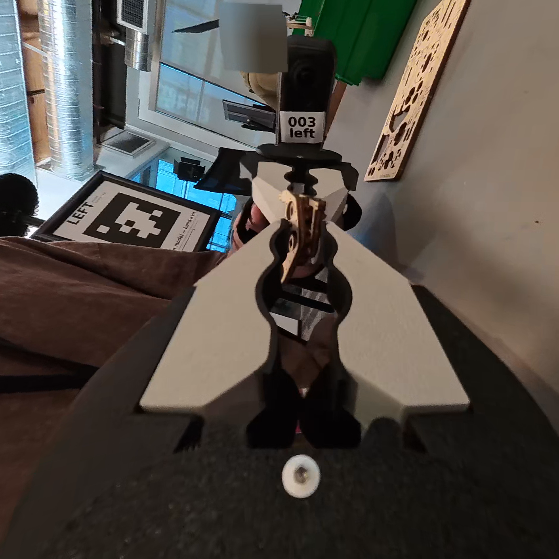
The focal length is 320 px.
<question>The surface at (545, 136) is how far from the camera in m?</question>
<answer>Approximately 0.117 metres.</answer>
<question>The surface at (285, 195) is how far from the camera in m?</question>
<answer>Approximately 0.160 metres.</answer>
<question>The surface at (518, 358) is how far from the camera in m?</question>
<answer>Approximately 0.107 metres.</answer>
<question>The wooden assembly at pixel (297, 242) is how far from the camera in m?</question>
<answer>Approximately 0.147 metres.</answer>
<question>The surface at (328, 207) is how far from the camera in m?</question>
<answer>Approximately 0.185 metres.</answer>
